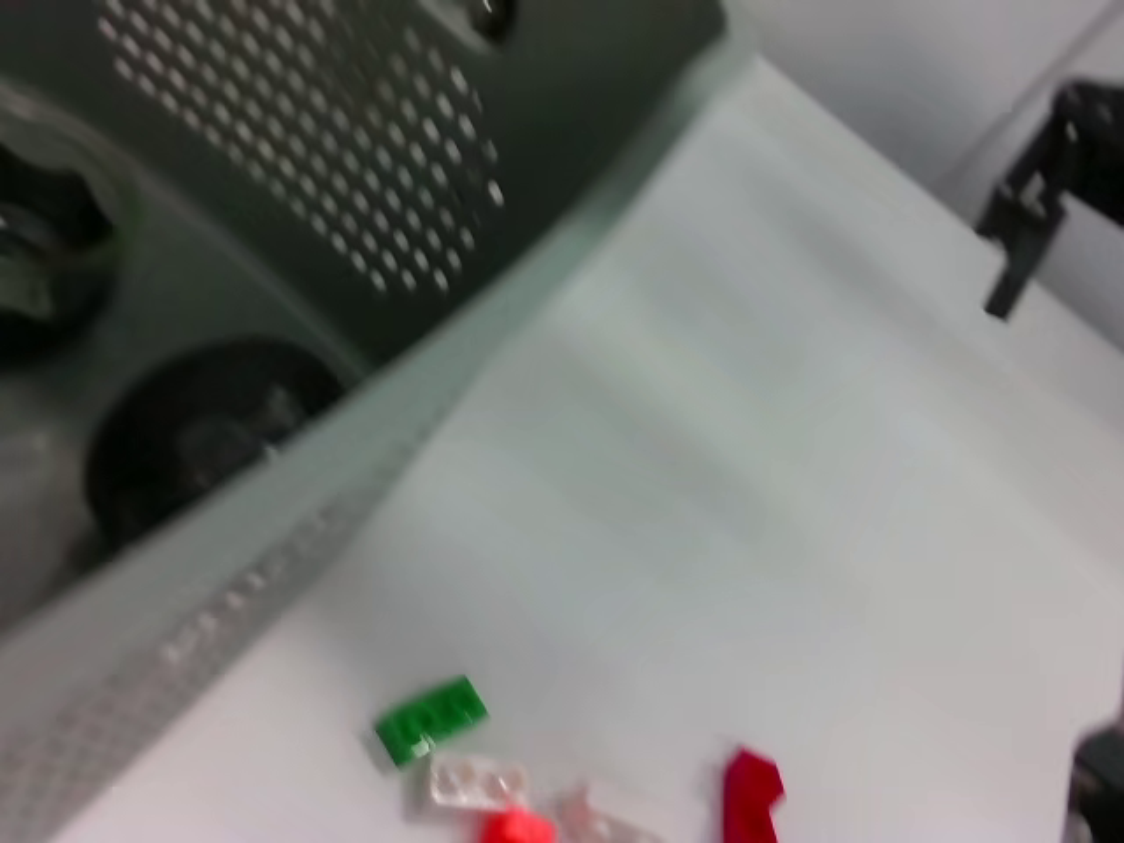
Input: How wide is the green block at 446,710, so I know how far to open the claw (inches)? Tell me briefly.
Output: The real-world width of the green block at 446,710 is close to 0.6 in.
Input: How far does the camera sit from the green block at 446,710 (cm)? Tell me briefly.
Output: From where the picture was taken, the green block at 446,710 is about 32.0 cm away.
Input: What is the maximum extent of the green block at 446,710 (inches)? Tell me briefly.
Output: The estimated length of the green block at 446,710 is 1.2 in.
